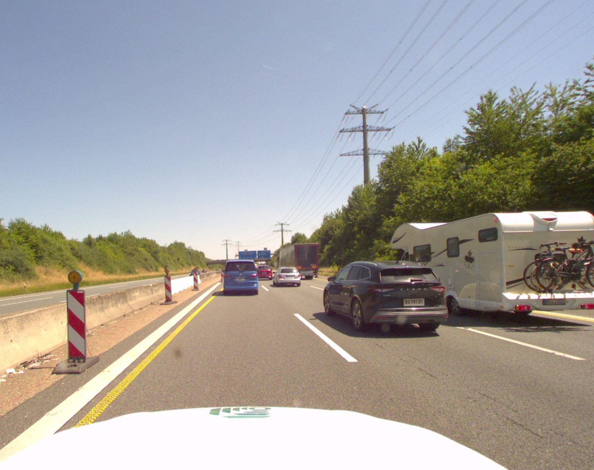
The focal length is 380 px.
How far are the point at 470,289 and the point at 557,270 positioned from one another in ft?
6.84

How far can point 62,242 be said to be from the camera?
200 ft

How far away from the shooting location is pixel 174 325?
9266 millimetres

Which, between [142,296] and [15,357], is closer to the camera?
[15,357]

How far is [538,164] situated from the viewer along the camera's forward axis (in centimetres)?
2955

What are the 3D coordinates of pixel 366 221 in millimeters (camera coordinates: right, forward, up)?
(9907, 60372, 1905)

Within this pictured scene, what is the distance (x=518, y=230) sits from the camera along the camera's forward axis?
378 inches

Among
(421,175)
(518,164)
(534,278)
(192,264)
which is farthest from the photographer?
(421,175)

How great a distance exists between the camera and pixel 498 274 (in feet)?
33.2

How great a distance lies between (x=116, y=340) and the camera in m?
7.12

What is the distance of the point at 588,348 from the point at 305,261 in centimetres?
3382

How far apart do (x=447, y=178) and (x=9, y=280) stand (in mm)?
43023

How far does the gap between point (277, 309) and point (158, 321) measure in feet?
14.4

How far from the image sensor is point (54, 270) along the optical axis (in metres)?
49.2

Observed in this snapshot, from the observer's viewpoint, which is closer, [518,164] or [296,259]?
[518,164]

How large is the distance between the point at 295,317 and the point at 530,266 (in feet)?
18.8

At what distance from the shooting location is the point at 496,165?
88.6ft

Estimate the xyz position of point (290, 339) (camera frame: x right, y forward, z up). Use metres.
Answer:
(-0.19, 7.67, -2.10)

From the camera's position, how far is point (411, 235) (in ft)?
48.1

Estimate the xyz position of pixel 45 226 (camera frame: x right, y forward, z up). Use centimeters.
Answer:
(-4850, 6605, 187)

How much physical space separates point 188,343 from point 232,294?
13037mm

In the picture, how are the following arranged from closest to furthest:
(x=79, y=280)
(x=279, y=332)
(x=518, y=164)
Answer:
(x=279, y=332) < (x=518, y=164) < (x=79, y=280)

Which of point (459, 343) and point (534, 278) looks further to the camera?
point (534, 278)
